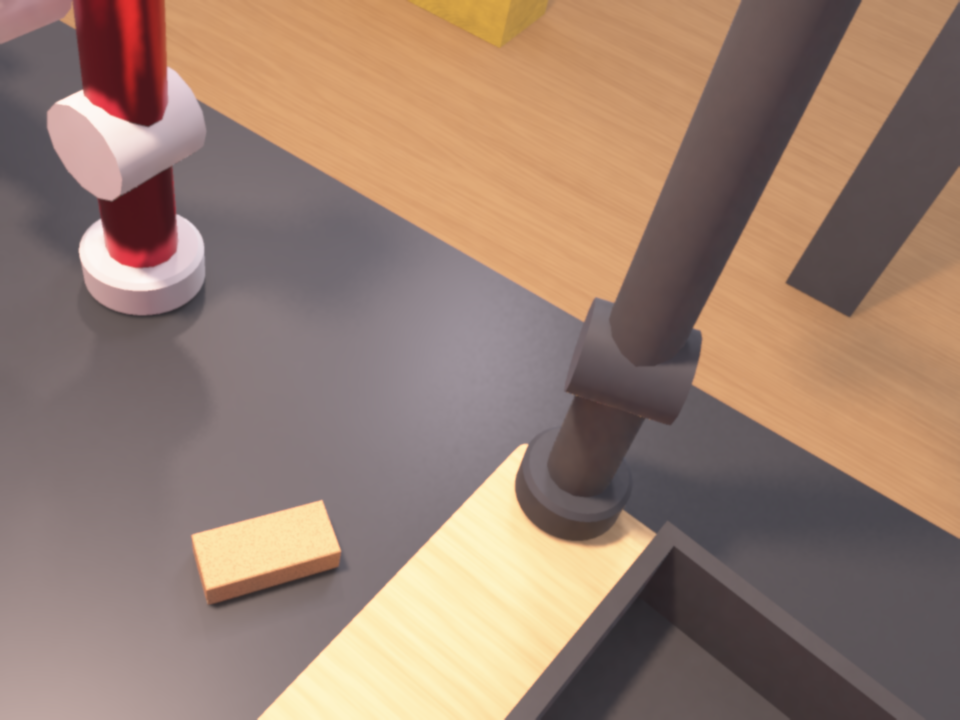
1. What distance is the box at x=265, y=551 from the camera at? (in centimetres)
59.4 centimetres.
2. Let me know the depth of the point at x=51, y=589. (in centimetres)
57.6 centimetres.
3. From the box at x=265, y=551, how far is the point at x=51, y=589? (in centimetres)
13.0 centimetres.
4. Estimate the camera's range to the point at x=835, y=545. (in centimetres)
70.6 centimetres.
5. is the point at x=752, y=682 closer than 100 centimetres to the camera
Yes or no?
Yes.
6. Give me the range from the camera to the point at x=884, y=301. (in centimetres)
230.2 centimetres.
7. What's the depth to the point at x=562, y=675? (in centimetres)
52.2 centimetres.
